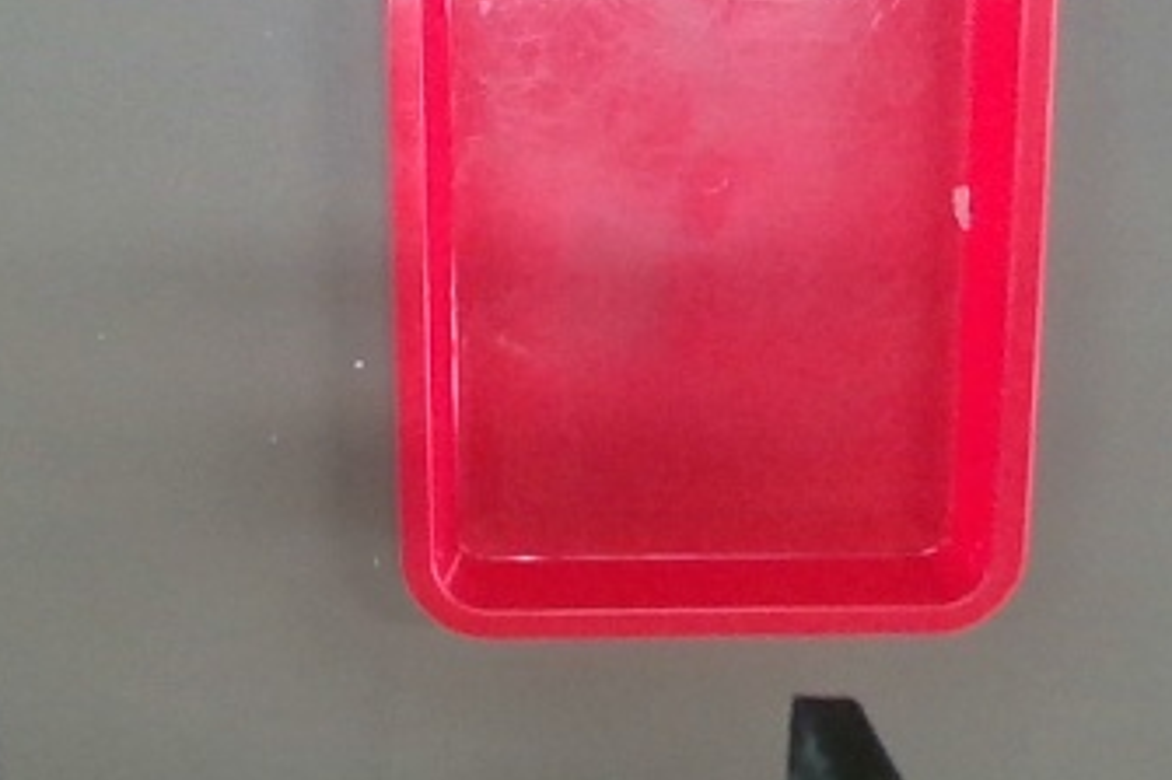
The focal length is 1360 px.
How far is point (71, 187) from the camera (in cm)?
57.9
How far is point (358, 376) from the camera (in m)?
0.590
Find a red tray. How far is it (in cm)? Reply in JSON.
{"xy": [722, 85], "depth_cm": 56.5}
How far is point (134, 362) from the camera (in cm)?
59.0
